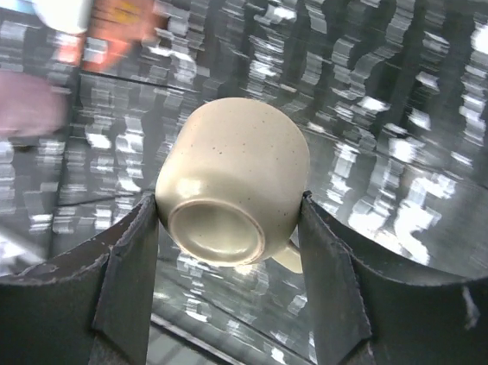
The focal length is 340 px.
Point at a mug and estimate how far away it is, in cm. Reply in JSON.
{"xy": [235, 171], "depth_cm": 12.2}
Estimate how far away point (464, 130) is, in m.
0.28
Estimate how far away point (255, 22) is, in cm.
34.9
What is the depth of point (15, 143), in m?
0.54
